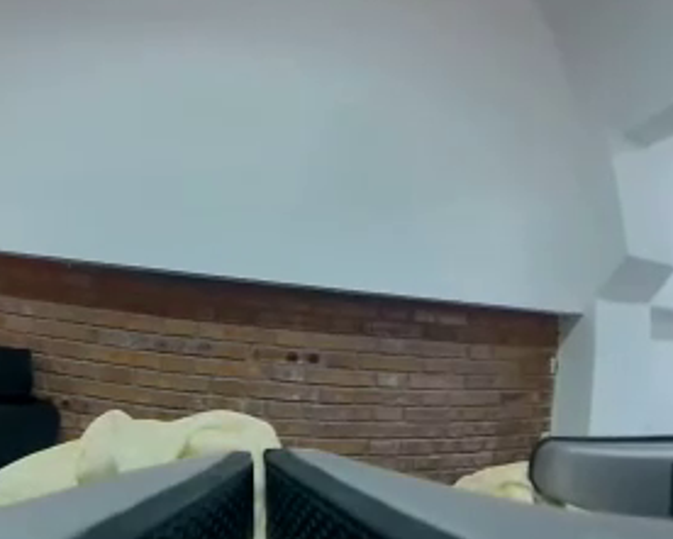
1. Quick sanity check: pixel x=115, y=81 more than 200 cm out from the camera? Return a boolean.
False
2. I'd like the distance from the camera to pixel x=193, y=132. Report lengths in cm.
105.1 cm.
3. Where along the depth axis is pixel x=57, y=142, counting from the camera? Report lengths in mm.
916 mm.
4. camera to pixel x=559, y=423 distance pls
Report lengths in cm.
140.5 cm.
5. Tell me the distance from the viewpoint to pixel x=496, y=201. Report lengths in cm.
134.6 cm.
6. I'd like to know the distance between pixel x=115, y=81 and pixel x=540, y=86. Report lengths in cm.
174.4 cm.
